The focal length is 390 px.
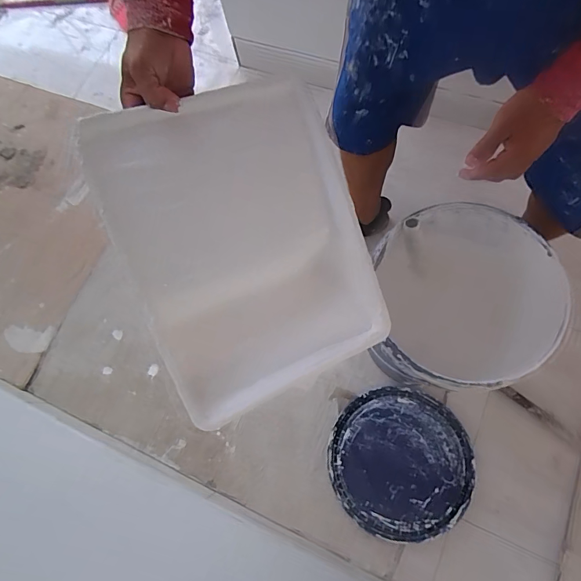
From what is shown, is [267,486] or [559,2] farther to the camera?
[267,486]

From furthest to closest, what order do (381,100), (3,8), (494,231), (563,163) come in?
(3,8) → (494,231) → (381,100) → (563,163)

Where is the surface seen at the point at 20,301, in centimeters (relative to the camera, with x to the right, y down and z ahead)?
(-75.5, 3.2, 109.5)

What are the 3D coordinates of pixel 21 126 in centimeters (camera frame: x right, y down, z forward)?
(-90.3, -55.1, 131.6)

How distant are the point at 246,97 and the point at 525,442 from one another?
0.887 meters

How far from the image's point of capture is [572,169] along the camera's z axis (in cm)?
54.8

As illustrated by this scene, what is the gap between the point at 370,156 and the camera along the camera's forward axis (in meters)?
0.782

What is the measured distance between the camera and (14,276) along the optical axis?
1123mm

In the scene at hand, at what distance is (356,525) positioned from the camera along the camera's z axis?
2.817ft

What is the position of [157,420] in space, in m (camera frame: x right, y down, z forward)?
(-0.330, 0.323, 0.970)

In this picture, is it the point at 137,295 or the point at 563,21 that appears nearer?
the point at 563,21

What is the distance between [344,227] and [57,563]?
1.377 meters

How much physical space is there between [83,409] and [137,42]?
88.2cm

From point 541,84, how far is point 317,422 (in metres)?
0.769

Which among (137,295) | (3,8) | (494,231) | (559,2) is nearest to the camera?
(559,2)

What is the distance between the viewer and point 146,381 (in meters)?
1.001

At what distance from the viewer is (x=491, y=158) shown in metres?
0.469

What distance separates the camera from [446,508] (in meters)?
0.837

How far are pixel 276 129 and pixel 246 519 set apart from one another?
0.843 metres

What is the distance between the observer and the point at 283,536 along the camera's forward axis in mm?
877

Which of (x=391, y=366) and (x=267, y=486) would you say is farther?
(x=267, y=486)

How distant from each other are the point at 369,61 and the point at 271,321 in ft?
1.324

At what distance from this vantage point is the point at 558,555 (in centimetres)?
81.0
